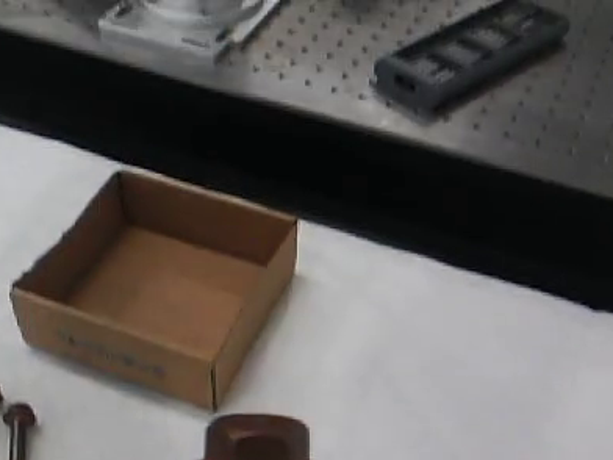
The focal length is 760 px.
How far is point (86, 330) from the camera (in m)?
0.499
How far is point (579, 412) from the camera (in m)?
0.512
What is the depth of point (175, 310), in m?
0.562
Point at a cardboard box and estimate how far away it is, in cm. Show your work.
Location: (118, 352)
Edges: (52, 246), (268, 320)
Apparent size = √((268 − 52)² + (320 − 246)²) = 228 px
Physical size ≈ 16.2 cm
Distance from the camera = focal length × physical size ÷ apparent size = 760 × 16.2 ÷ 228 = 54.0 cm
